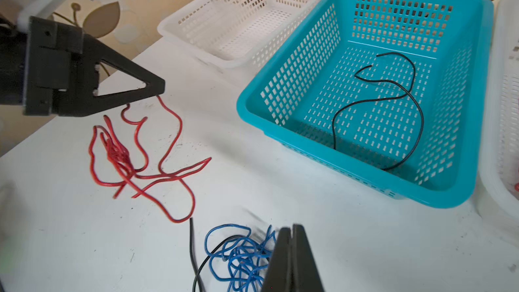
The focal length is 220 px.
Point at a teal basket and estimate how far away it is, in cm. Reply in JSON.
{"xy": [365, 21], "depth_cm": 45.3}
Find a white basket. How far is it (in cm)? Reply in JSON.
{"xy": [238, 23], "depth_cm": 62.6}
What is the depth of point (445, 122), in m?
0.27
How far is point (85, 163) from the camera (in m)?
0.41
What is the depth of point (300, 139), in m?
0.24
